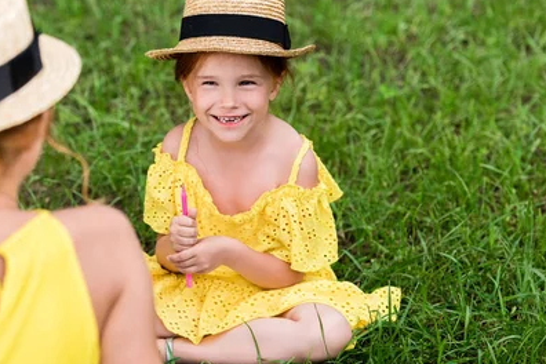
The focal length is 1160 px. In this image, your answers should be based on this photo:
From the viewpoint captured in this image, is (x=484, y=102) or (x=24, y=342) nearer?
(x=24, y=342)

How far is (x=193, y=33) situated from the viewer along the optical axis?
10.4 ft

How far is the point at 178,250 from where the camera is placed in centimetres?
324

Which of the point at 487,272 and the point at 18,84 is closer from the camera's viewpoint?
the point at 18,84

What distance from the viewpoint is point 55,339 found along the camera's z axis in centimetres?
180

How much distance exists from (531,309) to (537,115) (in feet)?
3.92

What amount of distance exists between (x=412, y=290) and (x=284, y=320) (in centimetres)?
47

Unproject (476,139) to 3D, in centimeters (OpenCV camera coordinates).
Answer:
(74, -15, 425)

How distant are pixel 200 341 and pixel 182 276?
26 cm

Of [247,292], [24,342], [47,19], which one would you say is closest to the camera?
[24,342]

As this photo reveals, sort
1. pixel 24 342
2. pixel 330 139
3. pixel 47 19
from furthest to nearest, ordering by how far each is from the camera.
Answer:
pixel 47 19 > pixel 330 139 > pixel 24 342

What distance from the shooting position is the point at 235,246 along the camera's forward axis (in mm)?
3280

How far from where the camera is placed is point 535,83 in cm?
456

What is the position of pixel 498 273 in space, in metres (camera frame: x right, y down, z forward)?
(0.67, 0.27, 3.47)

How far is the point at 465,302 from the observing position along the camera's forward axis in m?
3.44

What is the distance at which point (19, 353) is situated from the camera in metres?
1.79

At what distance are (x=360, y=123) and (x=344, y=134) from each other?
20cm

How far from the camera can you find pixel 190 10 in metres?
3.23

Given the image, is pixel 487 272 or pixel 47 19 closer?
pixel 487 272

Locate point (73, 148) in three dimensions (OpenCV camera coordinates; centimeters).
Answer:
(-73, -12, 425)

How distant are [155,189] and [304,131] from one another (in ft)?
3.15

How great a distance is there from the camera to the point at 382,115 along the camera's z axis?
442 cm

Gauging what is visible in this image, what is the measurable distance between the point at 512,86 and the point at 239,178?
1.61 meters
